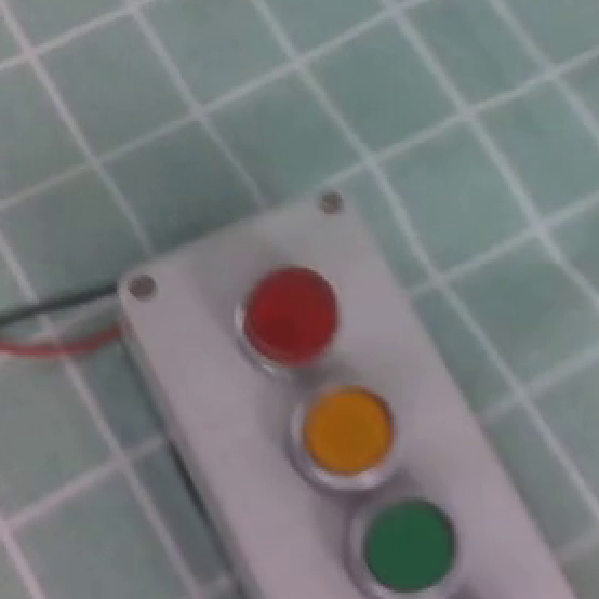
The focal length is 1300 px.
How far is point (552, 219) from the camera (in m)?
0.45
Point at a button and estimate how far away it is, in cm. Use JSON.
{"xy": [290, 305], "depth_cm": 34.4}
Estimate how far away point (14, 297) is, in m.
0.42
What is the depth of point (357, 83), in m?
0.46
